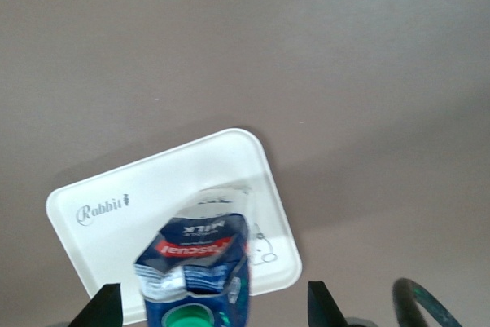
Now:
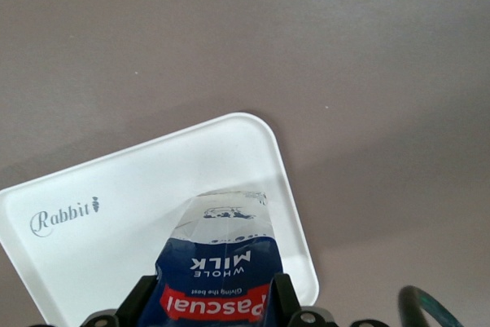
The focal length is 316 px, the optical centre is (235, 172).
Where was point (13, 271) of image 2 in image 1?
[63, 253]
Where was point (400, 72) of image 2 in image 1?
[354, 95]
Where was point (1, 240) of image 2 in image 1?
[55, 228]
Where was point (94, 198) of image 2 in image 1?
[125, 195]
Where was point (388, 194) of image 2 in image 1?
[351, 188]
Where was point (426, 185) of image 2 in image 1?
[381, 181]
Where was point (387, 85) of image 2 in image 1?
[345, 104]
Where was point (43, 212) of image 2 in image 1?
[86, 206]
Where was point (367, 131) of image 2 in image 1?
[331, 140]
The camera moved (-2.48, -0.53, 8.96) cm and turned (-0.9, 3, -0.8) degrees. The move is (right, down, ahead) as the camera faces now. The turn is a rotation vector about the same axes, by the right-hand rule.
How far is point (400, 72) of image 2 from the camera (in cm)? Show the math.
In image 1: (354, 95)
Lens distortion: small
Corrected for the turn = (354, 95) rotated by (0.9, -3, 0.8) degrees = (337, 93)
Parallax in x = 337 - 400 = -63 px
Pixels from centre = 337 - 235 = 102 px
Depth = (focal length · move right - pixels from centre · move ahead) / parallax = (316 · (-2.48) - 102 · 8.96) / (-63) = (-783.68 - 913.92) / (-63) = -1697.6 / (-63) = 26.9 cm
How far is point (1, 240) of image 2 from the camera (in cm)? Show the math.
In image 1: (55, 228)
Lens distortion: small
Corrected for the turn = (55, 228) rotated by (0.9, -3, 0.8) degrees = (32, 222)
Parallax in x = 32 - 1 = 31 px
Pixels from centre = 32 - 235 = -203 px
Depth = (focal length · move right - pixels from centre · move ahead) / parallax = (316 · (-2.48) - (-203) · 8.96) / 31 = (-783.68 - (-1818.88)) / 31 = 1035.2 / 31 = 33.4 cm
